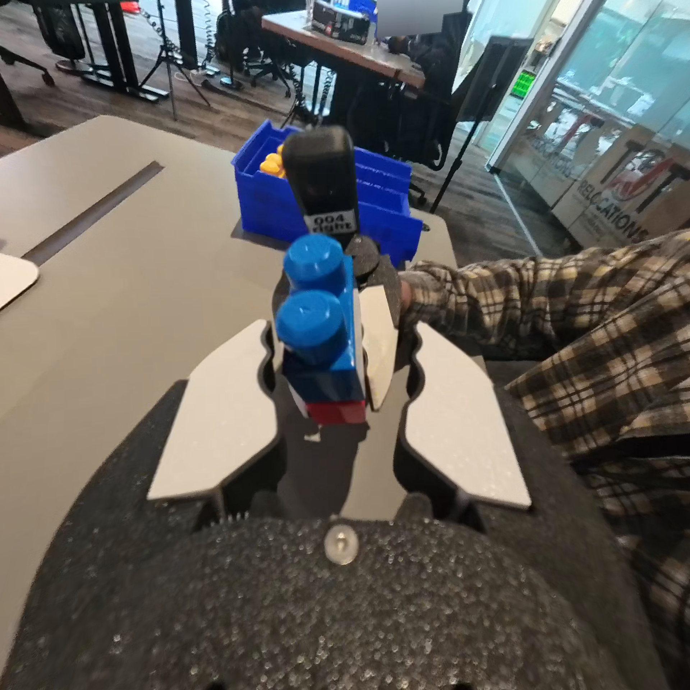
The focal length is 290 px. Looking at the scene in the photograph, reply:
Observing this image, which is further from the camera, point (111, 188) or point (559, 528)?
point (111, 188)

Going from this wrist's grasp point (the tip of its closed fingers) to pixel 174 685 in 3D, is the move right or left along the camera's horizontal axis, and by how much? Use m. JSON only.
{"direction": "left", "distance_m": 0.020}

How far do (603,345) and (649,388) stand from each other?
0.07 m

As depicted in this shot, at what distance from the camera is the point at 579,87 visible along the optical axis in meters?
2.85

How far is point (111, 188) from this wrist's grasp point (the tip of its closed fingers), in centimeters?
53.0

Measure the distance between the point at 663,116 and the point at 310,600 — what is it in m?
3.52

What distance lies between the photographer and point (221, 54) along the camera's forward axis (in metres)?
3.43

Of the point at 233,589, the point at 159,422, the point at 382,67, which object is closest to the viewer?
the point at 233,589

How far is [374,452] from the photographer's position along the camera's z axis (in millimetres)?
301

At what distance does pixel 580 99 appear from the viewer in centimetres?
287.4

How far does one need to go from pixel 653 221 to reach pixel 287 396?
9.463 ft

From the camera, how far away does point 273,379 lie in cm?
10.5

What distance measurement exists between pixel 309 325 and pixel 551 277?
1.366 ft

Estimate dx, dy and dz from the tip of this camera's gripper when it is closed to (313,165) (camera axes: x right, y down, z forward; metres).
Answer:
(-0.019, -0.101, 0.035)

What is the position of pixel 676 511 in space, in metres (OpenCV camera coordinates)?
(0.302, 0.152, 0.264)

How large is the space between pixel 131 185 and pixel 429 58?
163.3cm

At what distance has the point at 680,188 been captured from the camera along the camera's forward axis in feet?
6.14

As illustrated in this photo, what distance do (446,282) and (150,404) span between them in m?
0.35

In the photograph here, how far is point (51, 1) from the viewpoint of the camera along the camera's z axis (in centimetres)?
143.1

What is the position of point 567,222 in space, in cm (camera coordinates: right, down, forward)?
(209.3, -114.9, 272.6)

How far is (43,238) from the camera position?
14.17 inches

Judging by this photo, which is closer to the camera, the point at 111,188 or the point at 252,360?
the point at 252,360

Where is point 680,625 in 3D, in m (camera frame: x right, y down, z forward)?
(0.277, 0.232, 0.239)

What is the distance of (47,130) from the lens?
1786 mm

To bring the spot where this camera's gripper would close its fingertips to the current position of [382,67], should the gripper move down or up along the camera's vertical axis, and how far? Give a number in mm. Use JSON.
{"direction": "up", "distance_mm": 1236}

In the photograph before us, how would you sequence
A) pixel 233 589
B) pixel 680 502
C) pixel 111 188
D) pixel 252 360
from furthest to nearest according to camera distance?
1. pixel 111 188
2. pixel 680 502
3. pixel 252 360
4. pixel 233 589

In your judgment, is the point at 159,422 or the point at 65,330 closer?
the point at 159,422
